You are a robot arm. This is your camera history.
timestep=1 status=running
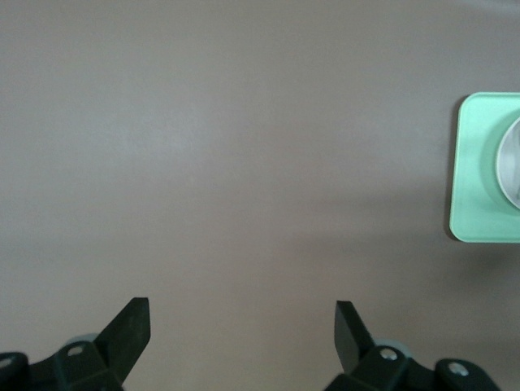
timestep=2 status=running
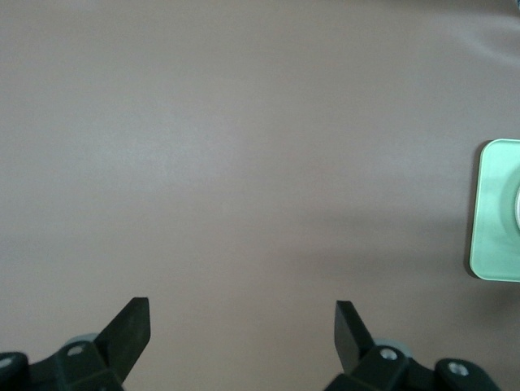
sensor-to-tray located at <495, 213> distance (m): 0.59
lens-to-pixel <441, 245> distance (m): 0.60
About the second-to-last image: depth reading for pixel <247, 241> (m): 0.58
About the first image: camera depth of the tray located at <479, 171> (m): 0.57
